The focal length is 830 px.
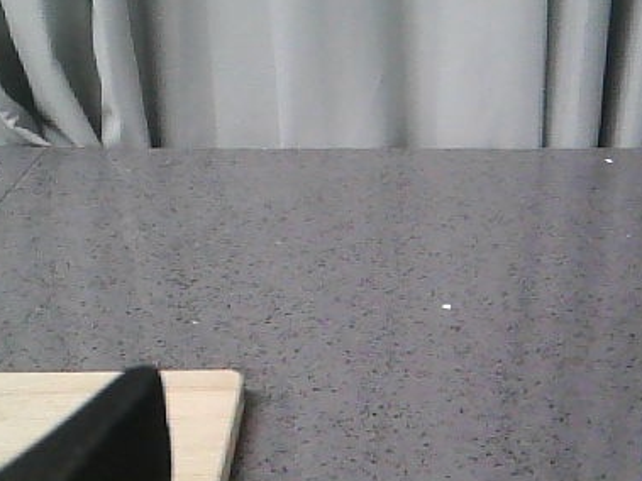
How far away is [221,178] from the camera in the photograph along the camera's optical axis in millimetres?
684

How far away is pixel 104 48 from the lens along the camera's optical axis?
692mm

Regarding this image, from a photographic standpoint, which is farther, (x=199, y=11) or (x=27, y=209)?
(x=199, y=11)

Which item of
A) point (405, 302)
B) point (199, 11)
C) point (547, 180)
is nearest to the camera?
point (405, 302)

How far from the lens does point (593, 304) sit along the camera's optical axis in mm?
511

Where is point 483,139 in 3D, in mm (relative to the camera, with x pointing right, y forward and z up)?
(144, 725, 90)

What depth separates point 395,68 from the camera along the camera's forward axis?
0.707 m

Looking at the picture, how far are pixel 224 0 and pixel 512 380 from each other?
41.9 cm

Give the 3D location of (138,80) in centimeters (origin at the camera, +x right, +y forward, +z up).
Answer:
(-15.3, 71.6, 13.5)

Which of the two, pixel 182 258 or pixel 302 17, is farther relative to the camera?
pixel 302 17

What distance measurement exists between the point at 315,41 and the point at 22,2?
227 millimetres

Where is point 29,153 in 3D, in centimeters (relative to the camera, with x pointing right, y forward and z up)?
(-24.5, 73.7, 7.5)

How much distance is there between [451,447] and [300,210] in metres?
0.266

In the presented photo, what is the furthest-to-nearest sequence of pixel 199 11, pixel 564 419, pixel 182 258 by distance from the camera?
pixel 199 11 → pixel 182 258 → pixel 564 419

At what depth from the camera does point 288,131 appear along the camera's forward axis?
730mm

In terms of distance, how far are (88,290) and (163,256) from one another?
54 millimetres

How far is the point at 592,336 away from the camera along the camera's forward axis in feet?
1.581

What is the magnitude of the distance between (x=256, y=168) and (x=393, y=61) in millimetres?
148

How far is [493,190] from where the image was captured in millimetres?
649

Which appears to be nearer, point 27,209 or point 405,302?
point 405,302

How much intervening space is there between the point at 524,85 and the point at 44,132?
416 mm

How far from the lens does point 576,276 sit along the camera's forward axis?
0.538 metres

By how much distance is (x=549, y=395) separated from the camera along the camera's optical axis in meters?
0.441
